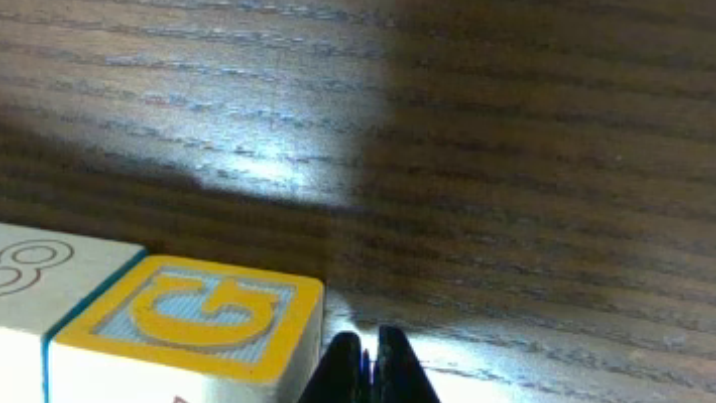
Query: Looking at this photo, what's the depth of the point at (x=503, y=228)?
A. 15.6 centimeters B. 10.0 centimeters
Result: B. 10.0 centimeters
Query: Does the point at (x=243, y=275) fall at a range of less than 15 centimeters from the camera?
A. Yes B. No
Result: A. Yes
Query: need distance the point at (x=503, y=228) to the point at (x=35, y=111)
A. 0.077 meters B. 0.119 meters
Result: A. 0.077 meters
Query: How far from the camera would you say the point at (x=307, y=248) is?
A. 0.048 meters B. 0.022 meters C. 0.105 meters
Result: C. 0.105 meters
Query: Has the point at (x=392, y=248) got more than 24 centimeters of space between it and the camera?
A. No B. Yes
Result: A. No
